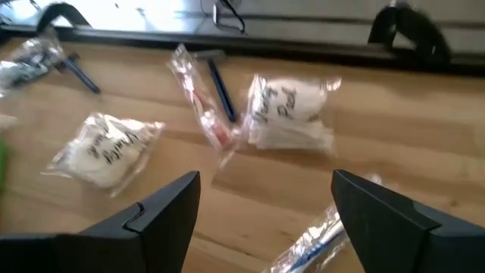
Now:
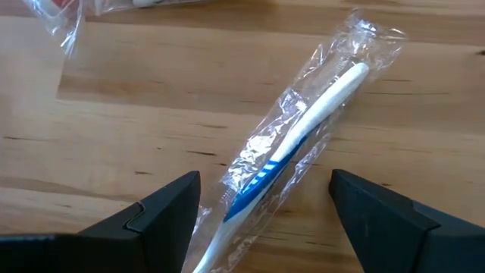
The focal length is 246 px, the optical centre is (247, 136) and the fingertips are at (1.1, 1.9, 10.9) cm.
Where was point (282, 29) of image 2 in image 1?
[330, 170]
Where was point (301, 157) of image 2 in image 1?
[335, 245]
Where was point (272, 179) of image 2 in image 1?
[318, 253]
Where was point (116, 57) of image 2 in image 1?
[243, 172]
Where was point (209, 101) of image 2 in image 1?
[288, 203]
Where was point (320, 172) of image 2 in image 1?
[346, 257]
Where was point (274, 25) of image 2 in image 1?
[326, 168]
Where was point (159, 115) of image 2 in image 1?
[260, 206]
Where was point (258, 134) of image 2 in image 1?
[314, 226]
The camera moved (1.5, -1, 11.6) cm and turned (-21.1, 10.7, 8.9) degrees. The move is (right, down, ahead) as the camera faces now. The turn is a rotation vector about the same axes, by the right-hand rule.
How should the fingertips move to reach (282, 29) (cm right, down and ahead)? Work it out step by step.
Match in image 1: (330, 170)
Lens distortion: small
Corrected for the turn = (330, 170) rotated by (21.1, -10.7, -8.9) degrees = (280, 69)
Parallax in y = 69 - 29 = 40 px
Pixels from centre = 69 - 136 = -67 px
Depth = (focal length × move down - pixels from centre × move ahead) / parallax = (246 × (-1) - (-67) × 11.6) / 40 = (-246 - (-777.2)) / 40 = 531.2 / 40 = 13.3 cm
Right of the camera = (x - centre x) × depth / focal length = (282 - 247) × 13.3 / 246 = 1.9 cm
Down from the camera = (y - centre y) × depth / focal length = (29 - 136) × 13.3 / 246 = -5.8 cm
From the fingertips = (right, down, depth) - fingertips = (1.9, -5.8, 13.3) - (1.1, 1.9, 10.9) = (0.8, -7.7, 2.4) cm
Between the fingers? no
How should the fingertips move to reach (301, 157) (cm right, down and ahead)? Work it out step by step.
Match in image 1: (335, 245)
Lens distortion: small
Corrected for the turn = (335, 245) rotated by (21.1, -10.7, -8.9) degrees = (288, 136)
Parallax in y = 136 - 157 = -21 px
Pixels from centre = 136 - 136 = 0 px
Depth = (focal length × move down - pixels from centre × move ahead) / parallax = (246 × (-1) - 0 × 11.6) / (-21) = (-246 - 0) / (-21) = -246 / (-21) = 11.7 cm
Right of the camera = (x - centre x) × depth / focal length = (301 - 247) × 11.7 / 246 = 2.6 cm
Down from the camera = (y - centre y) × depth / focal length = (157 - 136) × 11.7 / 246 = 1.0 cm
From the fingertips = (right, down, depth) - fingertips = (2.6, 1.0, 11.7) - (1.1, 1.9, 10.9) = (1.5, -0.9, 0.8) cm
Between the fingers? maybe
